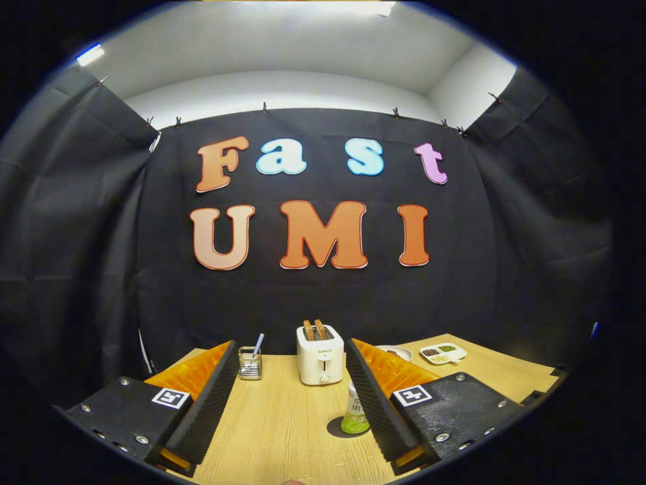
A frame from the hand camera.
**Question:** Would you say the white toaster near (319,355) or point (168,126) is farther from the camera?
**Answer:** It would be point (168,126).

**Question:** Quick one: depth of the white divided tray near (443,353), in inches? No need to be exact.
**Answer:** It's 24 in away.

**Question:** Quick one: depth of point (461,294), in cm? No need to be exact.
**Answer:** Close to 92 cm.

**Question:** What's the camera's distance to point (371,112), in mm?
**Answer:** It's 1113 mm away.

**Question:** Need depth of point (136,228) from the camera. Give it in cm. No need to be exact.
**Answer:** Maybe 72 cm.

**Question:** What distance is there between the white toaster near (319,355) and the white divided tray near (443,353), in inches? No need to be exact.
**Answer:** About 19 in.

